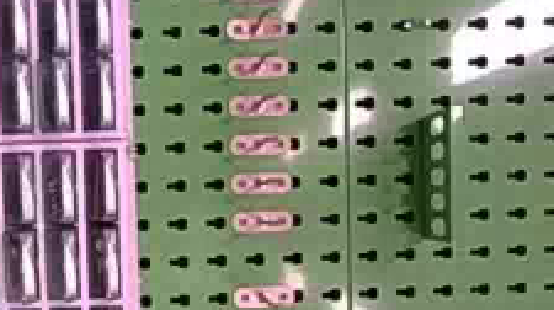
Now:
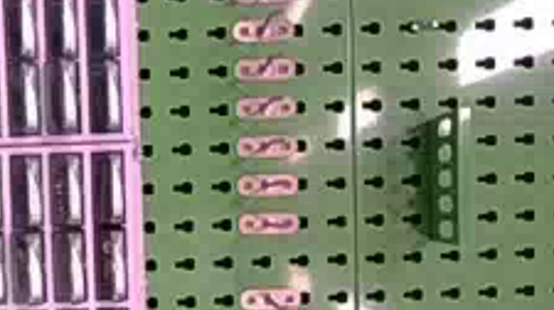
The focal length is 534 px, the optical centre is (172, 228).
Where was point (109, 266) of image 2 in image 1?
[102, 264]
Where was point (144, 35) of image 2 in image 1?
[137, 33]
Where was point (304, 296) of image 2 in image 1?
[297, 294]
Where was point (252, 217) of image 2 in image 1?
[245, 215]
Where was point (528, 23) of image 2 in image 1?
[519, 22]
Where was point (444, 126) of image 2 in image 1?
[436, 124]
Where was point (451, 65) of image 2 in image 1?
[444, 63]
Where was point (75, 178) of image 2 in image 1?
[68, 176]
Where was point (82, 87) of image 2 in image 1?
[75, 85]
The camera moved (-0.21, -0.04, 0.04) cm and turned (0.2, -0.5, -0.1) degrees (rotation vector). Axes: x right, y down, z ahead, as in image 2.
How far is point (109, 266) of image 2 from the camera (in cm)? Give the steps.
Same point in image 1: (102, 264)
Lens distortion: small
Without the rotation = (102, 264) rotated by (-0.2, 0.5, 0.1) degrees = (107, 266)
Parallax in x = 107 - 109 = -2 px, too small to triangulate
Estimated depth ≈ 55.6 cm
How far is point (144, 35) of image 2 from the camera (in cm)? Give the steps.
Same point in image 1: (137, 33)
Lens distortion: small
Without the rotation = (137, 33) rotated by (-0.2, 0.5, 0.1) degrees = (142, 35)
Parallax in x = 142 - 144 = -2 px, too small to triangulate
Estimated depth ≈ 69.6 cm
